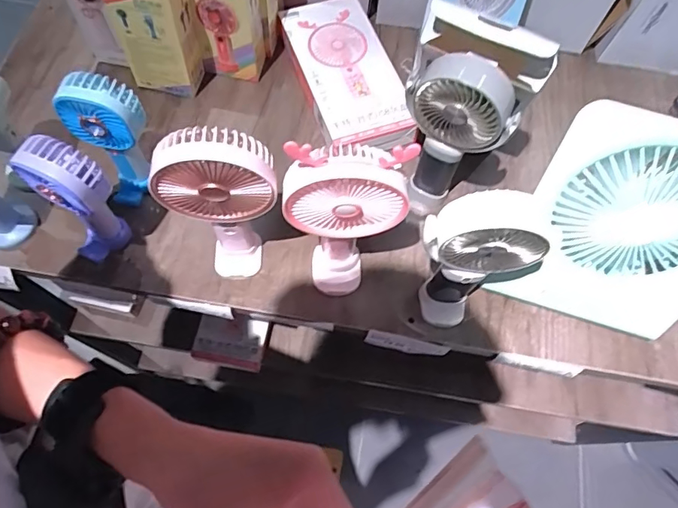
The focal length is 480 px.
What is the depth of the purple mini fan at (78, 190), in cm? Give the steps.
Opposite edges: (29, 136), (120, 249)
Actual span ≈ 15.0 cm
Apparent span = √((120 − 29)² + (249 − 136)²) = 145 px
Distance = focal length × actual span / apparent span = 480 × 15.0 / 145 = 49.7 cm
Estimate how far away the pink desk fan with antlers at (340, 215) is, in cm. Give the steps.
Opposite edges: (348, 144), (348, 294)
Actual span ≈ 14.7 cm
Apparent span = 294 − 144 = 150 px
Distance = focal length × actual span / apparent span = 480 × 14.7 / 150 = 47.0 cm
